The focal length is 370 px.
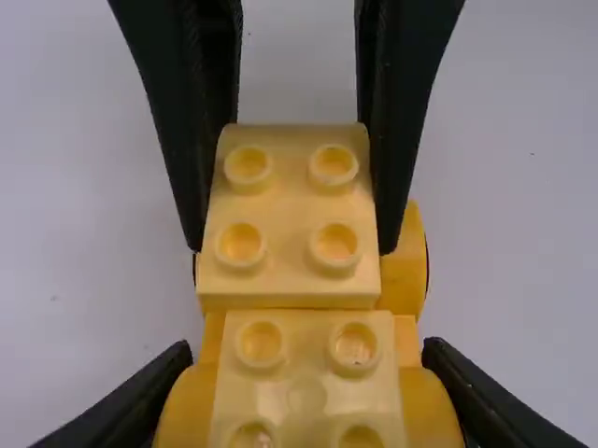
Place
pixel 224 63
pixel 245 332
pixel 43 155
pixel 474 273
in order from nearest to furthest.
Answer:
pixel 245 332 < pixel 224 63 < pixel 474 273 < pixel 43 155

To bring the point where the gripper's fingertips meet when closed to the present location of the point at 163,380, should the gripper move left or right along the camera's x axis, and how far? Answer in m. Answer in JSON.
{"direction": "left", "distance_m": 0.028}

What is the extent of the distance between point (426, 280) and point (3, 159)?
0.543 ft

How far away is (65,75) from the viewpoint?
176 millimetres

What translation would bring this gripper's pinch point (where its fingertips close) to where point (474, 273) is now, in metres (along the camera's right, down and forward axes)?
(0.054, -0.020, 0.024)

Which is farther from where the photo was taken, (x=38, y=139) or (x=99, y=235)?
(x=38, y=139)

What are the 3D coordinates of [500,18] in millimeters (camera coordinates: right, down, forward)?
(113, -122, 210)

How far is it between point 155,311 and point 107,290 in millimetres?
18

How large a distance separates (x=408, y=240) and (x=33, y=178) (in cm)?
14.2

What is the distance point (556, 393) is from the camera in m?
0.098

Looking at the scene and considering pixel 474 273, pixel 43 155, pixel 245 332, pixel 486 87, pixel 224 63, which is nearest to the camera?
pixel 245 332

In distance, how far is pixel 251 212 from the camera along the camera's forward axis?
0.231 ft

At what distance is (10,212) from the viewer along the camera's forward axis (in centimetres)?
13.0

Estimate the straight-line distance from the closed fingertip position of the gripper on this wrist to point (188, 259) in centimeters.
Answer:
5.3

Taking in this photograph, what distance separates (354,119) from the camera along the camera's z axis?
0.525 ft

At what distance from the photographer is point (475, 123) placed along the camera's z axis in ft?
0.522

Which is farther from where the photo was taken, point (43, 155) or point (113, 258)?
point (43, 155)

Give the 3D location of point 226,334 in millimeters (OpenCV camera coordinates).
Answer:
(-14, 19, 64)

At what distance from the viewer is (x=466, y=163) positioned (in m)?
0.146

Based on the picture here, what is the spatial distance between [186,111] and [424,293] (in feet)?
0.210

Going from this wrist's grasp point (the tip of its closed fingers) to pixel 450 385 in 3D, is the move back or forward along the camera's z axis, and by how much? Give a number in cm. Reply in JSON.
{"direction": "back", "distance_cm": 2.2}

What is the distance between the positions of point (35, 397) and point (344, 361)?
0.090 m

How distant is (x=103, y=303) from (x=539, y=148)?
174 millimetres

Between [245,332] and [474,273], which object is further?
[474,273]

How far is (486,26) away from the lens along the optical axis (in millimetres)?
205

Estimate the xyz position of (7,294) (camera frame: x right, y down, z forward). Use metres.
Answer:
(-0.093, 0.021, 0.113)

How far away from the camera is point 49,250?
0.121 metres
